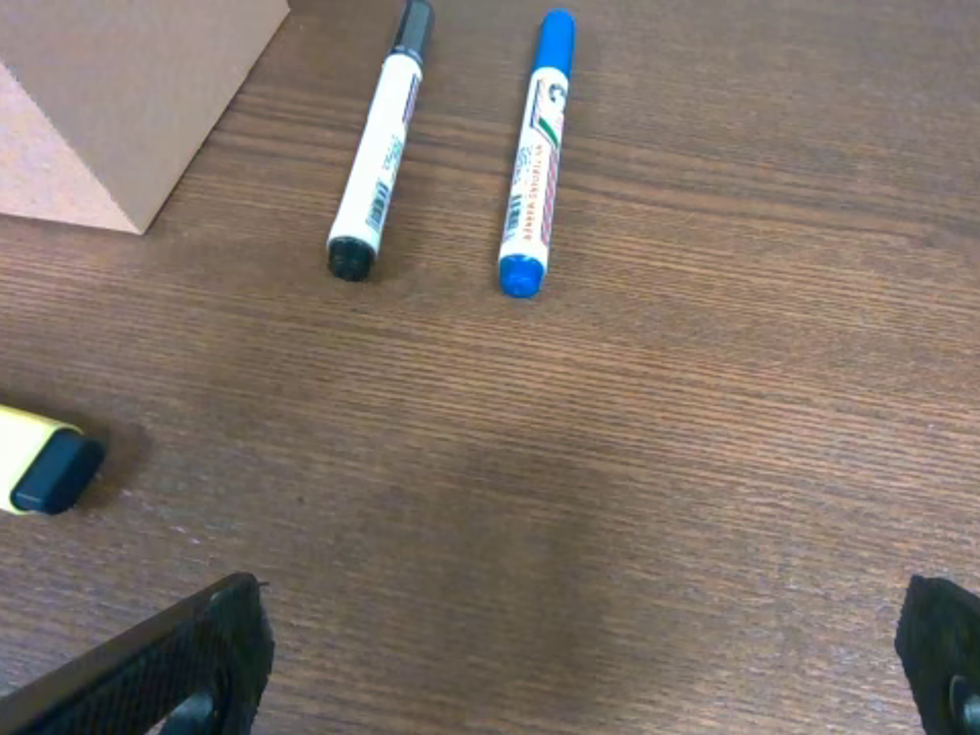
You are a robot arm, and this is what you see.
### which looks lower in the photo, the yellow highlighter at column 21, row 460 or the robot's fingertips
In the photo, the robot's fingertips appear lower than the yellow highlighter at column 21, row 460.

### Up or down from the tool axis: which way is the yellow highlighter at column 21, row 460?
Shift down.

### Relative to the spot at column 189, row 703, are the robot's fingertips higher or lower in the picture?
In the picture, the robot's fingertips appear higher than the spot at column 189, row 703.

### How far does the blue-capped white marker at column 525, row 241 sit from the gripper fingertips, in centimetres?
Approximately 14.0 cm.

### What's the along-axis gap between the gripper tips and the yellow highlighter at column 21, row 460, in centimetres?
7.5 cm from the fingertips.

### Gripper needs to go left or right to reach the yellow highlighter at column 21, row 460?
It's left for the yellow highlighter at column 21, row 460.

